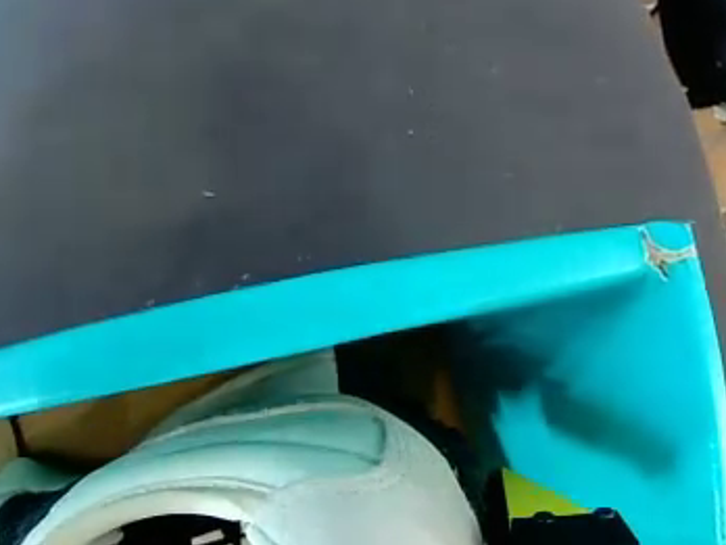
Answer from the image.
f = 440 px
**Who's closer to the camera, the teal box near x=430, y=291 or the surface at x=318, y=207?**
teal box near x=430, y=291

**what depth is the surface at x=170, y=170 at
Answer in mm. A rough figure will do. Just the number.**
188

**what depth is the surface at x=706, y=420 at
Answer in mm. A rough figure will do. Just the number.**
58

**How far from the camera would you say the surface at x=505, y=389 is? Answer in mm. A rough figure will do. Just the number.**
136

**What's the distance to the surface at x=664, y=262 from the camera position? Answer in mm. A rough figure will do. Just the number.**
59

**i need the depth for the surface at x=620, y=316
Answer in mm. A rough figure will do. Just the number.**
76

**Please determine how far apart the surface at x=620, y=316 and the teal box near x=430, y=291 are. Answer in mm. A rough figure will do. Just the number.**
49

